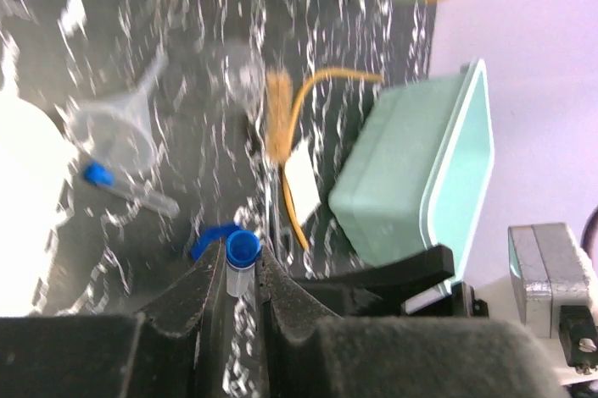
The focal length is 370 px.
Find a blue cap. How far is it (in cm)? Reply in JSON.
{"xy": [243, 243], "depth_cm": 13.8}
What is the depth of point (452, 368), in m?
0.031
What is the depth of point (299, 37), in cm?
43.0
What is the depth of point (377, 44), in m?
0.580
